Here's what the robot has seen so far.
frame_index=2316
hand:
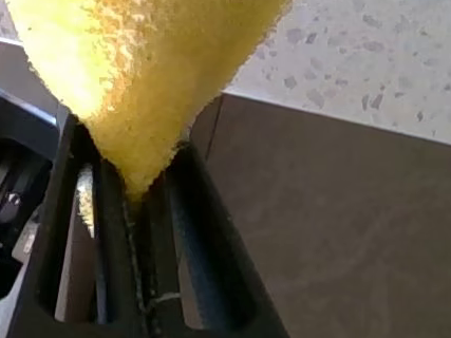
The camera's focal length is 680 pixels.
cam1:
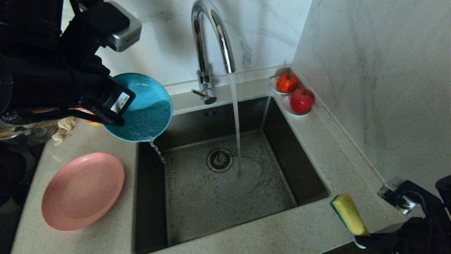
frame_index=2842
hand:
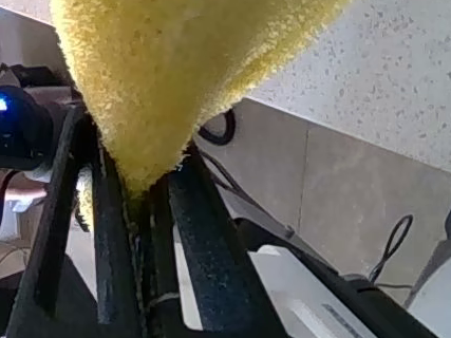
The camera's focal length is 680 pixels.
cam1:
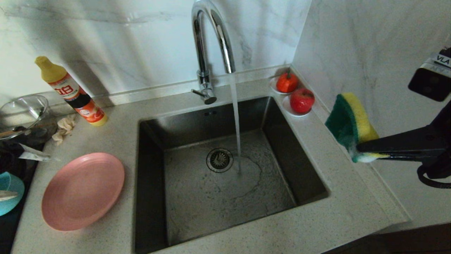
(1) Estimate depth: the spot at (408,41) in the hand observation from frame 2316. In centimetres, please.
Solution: 21.1cm
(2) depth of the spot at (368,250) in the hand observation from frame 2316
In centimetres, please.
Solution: 113.9cm
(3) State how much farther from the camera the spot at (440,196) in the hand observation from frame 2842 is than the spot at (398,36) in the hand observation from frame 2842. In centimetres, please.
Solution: 107.6cm
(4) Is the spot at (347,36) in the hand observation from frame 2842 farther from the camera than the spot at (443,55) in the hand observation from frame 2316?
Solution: yep
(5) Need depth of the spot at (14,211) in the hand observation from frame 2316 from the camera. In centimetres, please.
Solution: 98.1cm
